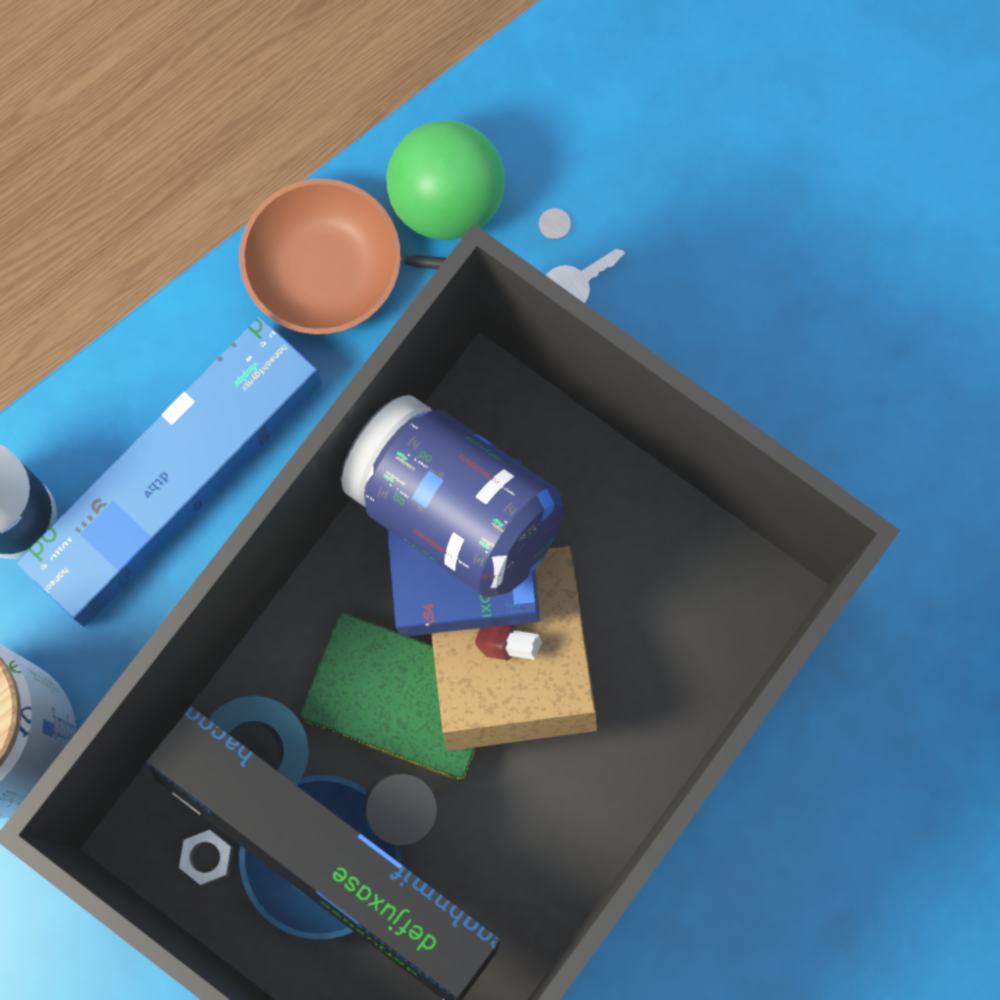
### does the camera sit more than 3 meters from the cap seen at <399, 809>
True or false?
False.

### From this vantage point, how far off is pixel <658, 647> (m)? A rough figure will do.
It's 1.3 meters away.

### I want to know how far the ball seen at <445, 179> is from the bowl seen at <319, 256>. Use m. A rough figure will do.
About 0.1 meters.

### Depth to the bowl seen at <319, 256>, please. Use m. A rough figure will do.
Looks like 1.3 meters.

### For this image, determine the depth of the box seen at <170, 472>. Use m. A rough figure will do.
Estimated at 1.3 meters.

